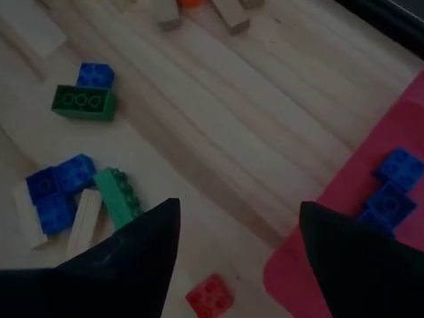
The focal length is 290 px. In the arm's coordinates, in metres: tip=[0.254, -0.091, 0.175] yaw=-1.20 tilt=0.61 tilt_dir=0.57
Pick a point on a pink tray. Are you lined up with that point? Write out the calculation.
Pink tray: at (399, 222)
Where the gripper would land if lowered vertically: (252, 222)
Error right in the picture ≈ 0.129 m
Error up in the picture ≈ -0.001 m
Picture right, in the arm's axes = (cos(yaw), sin(yaw)) = (cos(-1.20), sin(-1.20)) = (0.362, -0.932)
Picture up, in the arm's axes = (-sin(yaw), cos(yaw)) = (0.932, 0.362)
Move = error right * picture right + error up * picture up = 0.129 * (0.362, -0.932) + (-0.001) * (0.932, 0.362) = (0.046, -0.121) m
Target = tip + move = (0.254, -0.091) + (0.046, -0.121) = (0.300, -0.212) m
Length of the move = sqrt(0.046^2 + (-0.121)^2) = 0.129 m
Lined up (within 0.02 m)? 0.129 >= 0.02, so no
